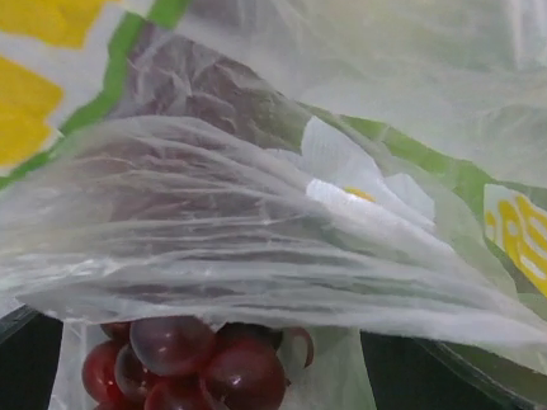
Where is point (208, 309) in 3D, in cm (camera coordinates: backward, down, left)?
(-12.4, 2.4, 1.5)

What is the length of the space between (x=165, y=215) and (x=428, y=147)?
0.308 ft

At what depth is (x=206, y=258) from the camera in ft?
0.406

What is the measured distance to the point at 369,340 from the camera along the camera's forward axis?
0.144m

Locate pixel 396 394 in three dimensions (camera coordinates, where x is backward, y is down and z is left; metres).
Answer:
(-0.123, 0.042, -0.027)

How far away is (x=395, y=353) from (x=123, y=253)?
0.066 metres

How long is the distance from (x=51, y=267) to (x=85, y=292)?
0.010 metres

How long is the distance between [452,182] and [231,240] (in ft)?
0.281

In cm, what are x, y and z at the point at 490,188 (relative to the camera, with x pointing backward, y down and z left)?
(-17.6, -0.5, -6.6)

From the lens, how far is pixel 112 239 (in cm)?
12.6

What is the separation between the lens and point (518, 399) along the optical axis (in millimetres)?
80

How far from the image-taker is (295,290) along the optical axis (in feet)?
0.401

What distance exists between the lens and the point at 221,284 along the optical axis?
12.2 cm

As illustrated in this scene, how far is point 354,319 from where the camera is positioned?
124 millimetres

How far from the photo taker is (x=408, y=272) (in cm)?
12.5

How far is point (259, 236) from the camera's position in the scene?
127 millimetres

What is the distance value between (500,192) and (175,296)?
0.349ft

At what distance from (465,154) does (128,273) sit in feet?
0.374
